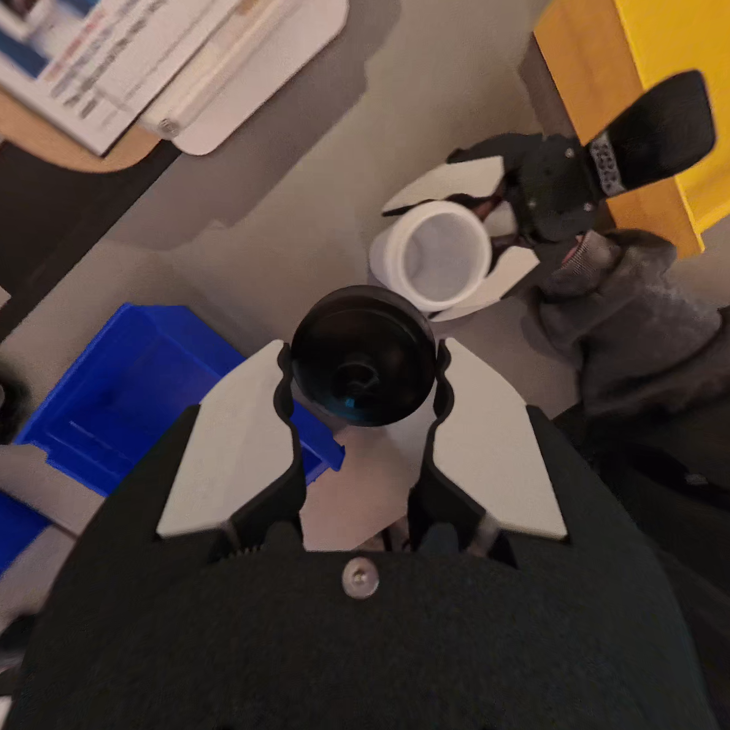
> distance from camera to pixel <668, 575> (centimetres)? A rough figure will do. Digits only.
38
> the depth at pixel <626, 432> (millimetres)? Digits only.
473
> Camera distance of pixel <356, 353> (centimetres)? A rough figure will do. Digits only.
12
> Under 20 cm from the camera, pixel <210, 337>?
no
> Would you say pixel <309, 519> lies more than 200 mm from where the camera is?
yes
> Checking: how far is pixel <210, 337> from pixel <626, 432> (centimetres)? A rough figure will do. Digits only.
62
